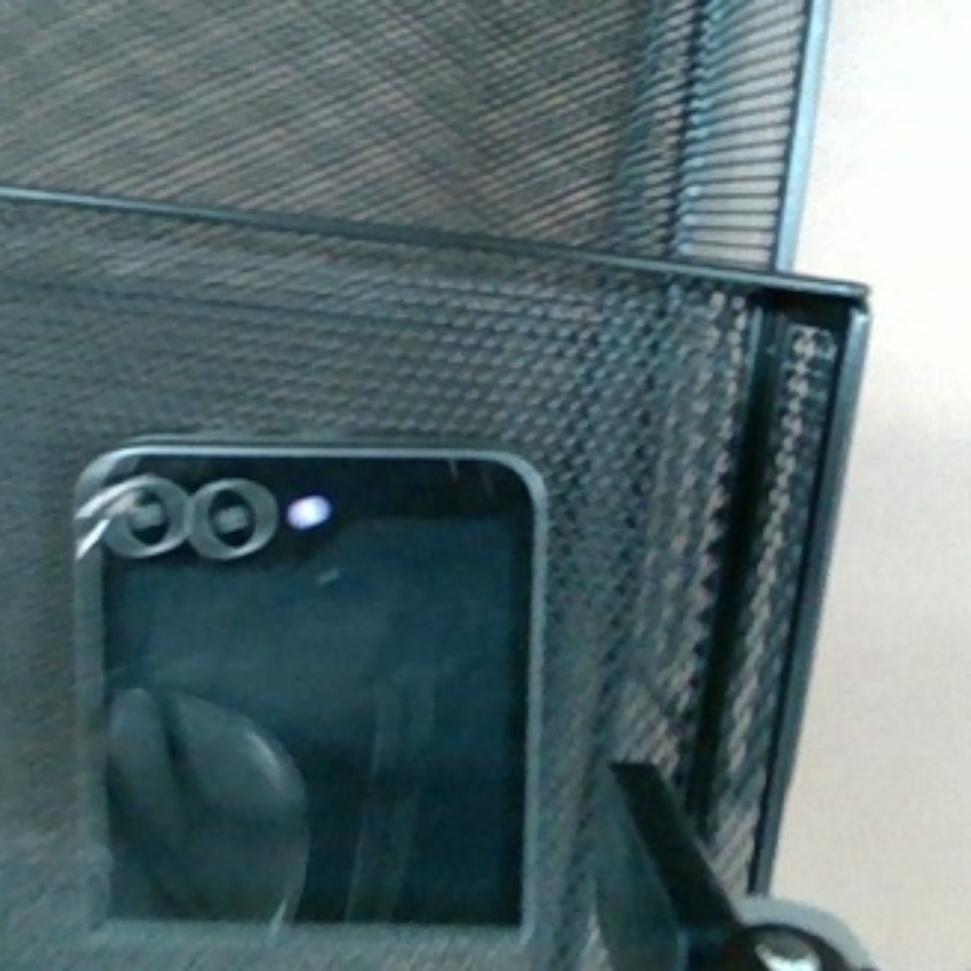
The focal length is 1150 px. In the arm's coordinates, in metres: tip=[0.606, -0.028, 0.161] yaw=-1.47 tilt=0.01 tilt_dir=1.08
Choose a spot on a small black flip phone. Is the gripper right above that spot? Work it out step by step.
Small black flip phone: pixel (310, 693)
Where the gripper would land: (278, 725)
Gap right in the picture ≈ 0.006 m
Gap up in the picture ≈ 0.005 m
Picture right, in the arm's axes = (cos(yaw), sin(yaw)) = (cos(-1.47), sin(-1.47)) = (0.101, -0.995)
Picture up, in the arm's axes = (-sin(yaw), cos(yaw)) = (0.995, 0.101)
Move = gap right × picture right + gap up × picture up = 0.006 × (0.101, -0.995) + 0.005 × (0.995, 0.101) = (0.006, -0.005) m
New position = tip + move = (0.606, -0.028) + (0.006, -0.005) = (0.612, -0.033) m
Length of the move = √(0.006² + (-0.005)²) = 0.008 m
Lined up (within 0.02 m)? 0.008 < 0.02, so yes
